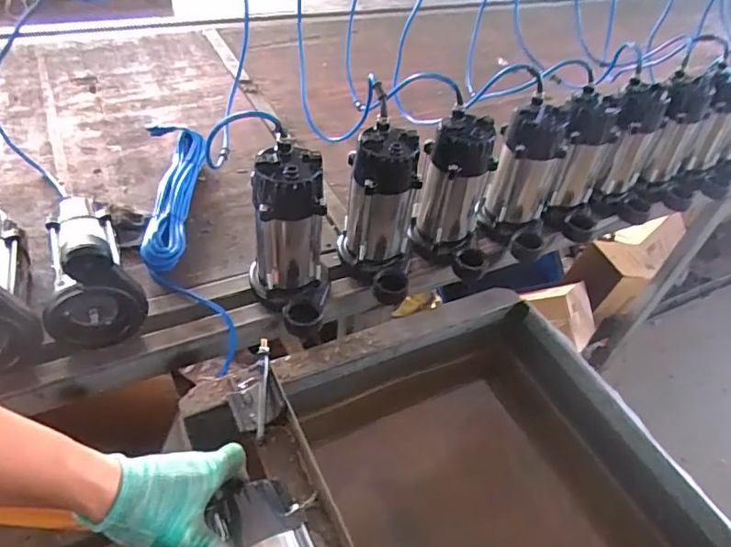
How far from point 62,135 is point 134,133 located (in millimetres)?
137

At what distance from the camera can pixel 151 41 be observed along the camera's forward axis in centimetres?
131.7

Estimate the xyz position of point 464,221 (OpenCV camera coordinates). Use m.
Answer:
(0.161, -0.085, 0.869)

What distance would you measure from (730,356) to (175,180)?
1.77 meters

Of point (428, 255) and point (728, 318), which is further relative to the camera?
point (728, 318)

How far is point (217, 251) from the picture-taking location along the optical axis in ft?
2.97

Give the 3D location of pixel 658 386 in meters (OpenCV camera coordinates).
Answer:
(1.001, 0.387, 1.816)

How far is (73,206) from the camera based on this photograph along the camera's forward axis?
2.549 ft

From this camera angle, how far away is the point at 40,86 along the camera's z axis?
115.2cm

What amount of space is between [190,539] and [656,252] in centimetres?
172.4

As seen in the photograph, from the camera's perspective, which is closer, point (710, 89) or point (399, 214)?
point (399, 214)

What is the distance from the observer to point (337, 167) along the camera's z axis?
1046 mm

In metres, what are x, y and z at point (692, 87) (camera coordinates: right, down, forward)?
(0.591, -0.336, 0.962)

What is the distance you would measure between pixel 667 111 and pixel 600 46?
50.9 centimetres

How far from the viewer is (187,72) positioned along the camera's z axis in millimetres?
1241

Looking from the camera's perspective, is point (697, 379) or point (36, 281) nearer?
point (36, 281)

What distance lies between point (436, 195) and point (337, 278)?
0.20m

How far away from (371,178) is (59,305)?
429mm

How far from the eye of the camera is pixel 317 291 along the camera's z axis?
30.69 inches

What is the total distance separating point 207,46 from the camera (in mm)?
1343

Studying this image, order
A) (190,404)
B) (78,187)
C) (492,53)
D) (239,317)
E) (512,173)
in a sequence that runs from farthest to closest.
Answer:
1. (492,53)
2. (78,187)
3. (512,173)
4. (239,317)
5. (190,404)

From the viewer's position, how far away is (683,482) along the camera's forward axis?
0.69 m

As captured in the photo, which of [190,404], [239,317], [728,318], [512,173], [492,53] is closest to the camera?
[190,404]
